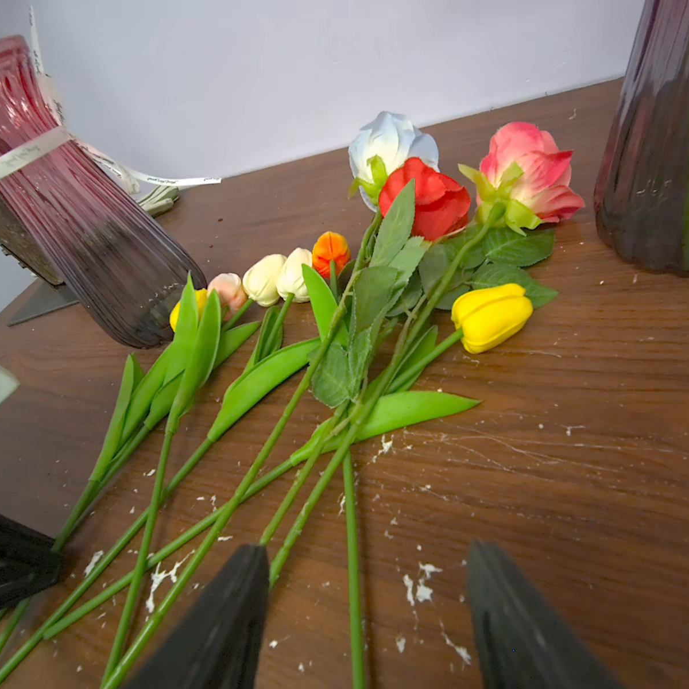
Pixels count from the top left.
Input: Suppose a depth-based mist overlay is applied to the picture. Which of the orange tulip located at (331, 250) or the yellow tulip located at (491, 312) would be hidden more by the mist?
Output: the orange tulip
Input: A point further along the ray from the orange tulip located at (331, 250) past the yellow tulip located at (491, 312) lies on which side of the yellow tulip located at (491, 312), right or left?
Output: right
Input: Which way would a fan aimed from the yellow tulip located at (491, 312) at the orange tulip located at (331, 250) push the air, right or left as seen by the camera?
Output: left
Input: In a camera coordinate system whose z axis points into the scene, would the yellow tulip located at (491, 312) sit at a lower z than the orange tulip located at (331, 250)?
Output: yes
